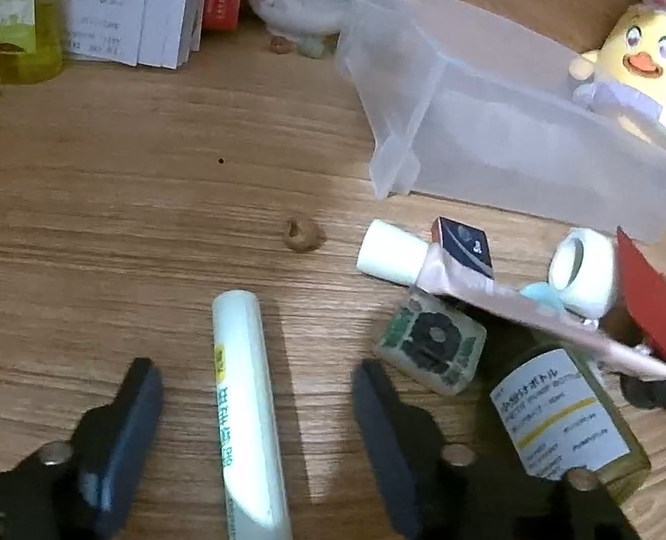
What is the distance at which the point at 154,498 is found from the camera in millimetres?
100

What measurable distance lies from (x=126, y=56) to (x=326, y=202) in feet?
0.528

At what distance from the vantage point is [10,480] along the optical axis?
0.058 meters

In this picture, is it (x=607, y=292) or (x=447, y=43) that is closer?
(x=607, y=292)

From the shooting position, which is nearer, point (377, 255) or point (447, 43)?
point (377, 255)

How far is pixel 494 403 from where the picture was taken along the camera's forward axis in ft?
0.411

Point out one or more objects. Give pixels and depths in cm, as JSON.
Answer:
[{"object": "bench", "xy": [44, 254], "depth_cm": 13.7}, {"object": "tube", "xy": [256, 468], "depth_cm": 10.1}]

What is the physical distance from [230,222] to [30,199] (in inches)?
3.42

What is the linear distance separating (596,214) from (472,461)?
23.3cm

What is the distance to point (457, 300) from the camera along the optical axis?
0.509ft

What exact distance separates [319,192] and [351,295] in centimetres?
5.9

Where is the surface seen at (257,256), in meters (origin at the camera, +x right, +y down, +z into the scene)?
(-0.029, -0.005, 0.166)

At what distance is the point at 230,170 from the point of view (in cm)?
19.4

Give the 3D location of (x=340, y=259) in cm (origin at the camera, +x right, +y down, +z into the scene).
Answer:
(0.3, -0.4, 17.7)

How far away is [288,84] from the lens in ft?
0.871

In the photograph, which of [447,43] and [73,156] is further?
[447,43]

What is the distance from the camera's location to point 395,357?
5.74 inches

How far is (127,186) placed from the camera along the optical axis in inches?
6.70
